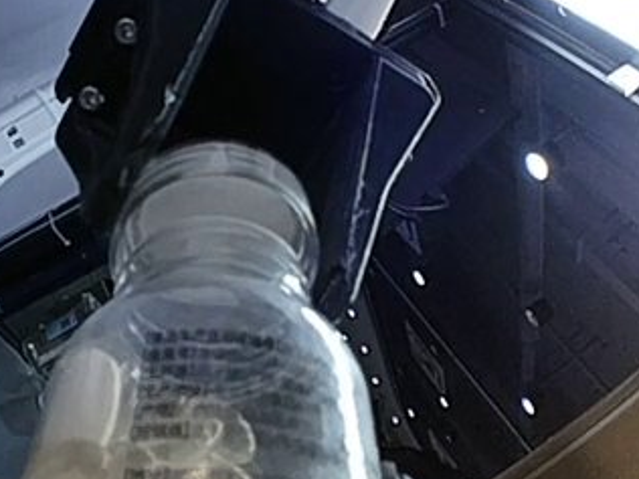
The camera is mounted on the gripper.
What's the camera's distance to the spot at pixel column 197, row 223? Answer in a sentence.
From where the picture was taken, the spot at pixel column 197, row 223 is about 10.6 centimetres away.
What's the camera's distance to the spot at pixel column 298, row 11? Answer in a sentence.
From where the picture was taken, the spot at pixel column 298, row 11 is about 17.3 centimetres away.
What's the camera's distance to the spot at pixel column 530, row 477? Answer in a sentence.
From where the picture was taken, the spot at pixel column 530, row 477 is about 247.0 centimetres away.
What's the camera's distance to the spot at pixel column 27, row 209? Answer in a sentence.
From where the picture was taken, the spot at pixel column 27, row 209 is about 77.2 centimetres away.
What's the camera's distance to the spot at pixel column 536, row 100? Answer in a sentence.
From where the picture was taken, the spot at pixel column 536, row 100 is about 76.6 centimetres away.
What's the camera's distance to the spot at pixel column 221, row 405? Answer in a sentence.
From where the picture was taken, the spot at pixel column 221, row 405 is about 7.7 centimetres away.
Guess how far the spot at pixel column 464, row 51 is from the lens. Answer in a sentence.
The depth of the spot at pixel column 464, row 51 is 85.8 centimetres.
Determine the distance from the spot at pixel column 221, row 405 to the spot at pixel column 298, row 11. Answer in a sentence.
The straight-line distance between the spot at pixel column 221, row 405 and the spot at pixel column 298, row 11 is 12.3 centimetres.
